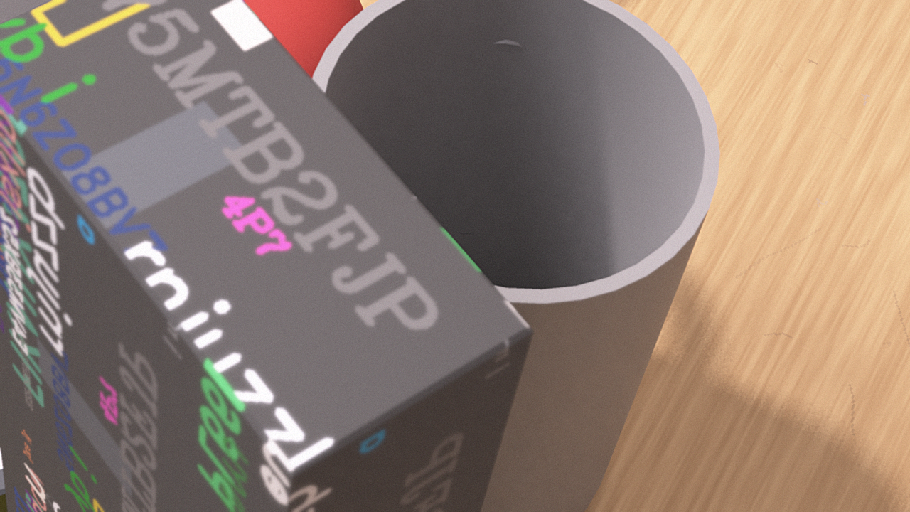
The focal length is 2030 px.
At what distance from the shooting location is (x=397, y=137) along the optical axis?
0.45 meters

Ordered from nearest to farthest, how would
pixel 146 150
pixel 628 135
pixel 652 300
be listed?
pixel 146 150, pixel 652 300, pixel 628 135

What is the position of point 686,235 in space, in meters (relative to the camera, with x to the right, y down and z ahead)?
(0.044, -0.004, 0.383)

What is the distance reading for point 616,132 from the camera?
434 millimetres

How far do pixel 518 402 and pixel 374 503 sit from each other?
0.363 feet

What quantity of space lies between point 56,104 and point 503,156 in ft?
0.59

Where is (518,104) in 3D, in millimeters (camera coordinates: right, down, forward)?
(14, -33, 444)

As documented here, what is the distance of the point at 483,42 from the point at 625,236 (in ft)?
0.18

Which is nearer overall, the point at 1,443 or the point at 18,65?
the point at 18,65

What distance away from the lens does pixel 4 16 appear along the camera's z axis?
53.3 cm

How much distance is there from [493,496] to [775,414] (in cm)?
9.5

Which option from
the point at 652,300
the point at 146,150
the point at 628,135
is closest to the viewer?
the point at 146,150

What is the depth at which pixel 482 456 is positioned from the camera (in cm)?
30.7

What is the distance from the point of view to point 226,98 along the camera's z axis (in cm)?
29.7

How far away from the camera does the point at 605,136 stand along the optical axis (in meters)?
0.44

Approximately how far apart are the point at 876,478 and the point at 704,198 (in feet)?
0.43

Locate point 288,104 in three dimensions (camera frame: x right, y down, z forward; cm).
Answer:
(-2.4, -2.2, 29.8)

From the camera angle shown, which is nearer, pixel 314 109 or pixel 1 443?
pixel 314 109

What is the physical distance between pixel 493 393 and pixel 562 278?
0.639 ft

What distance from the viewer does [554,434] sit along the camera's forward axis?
41.6 cm

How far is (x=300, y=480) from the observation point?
26.7cm

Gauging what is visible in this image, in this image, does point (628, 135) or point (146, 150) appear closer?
point (146, 150)

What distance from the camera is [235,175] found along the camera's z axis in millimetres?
290
